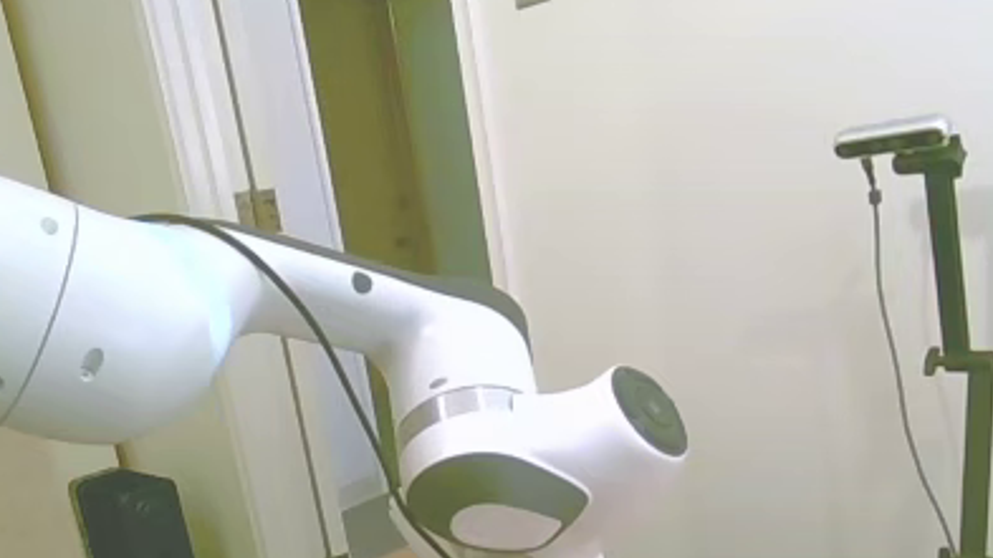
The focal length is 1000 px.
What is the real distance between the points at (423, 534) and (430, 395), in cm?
19.7
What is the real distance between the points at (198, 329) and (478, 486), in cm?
17.8
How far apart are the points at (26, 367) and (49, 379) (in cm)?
1.0
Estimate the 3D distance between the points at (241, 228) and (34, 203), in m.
0.129
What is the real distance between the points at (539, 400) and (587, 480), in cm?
5.7
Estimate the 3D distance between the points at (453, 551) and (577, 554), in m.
0.121
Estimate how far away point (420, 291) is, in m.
0.627
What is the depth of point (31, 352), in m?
0.417
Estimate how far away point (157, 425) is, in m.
0.477
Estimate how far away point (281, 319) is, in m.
0.584
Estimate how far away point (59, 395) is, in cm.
43.1
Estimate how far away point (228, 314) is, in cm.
48.6
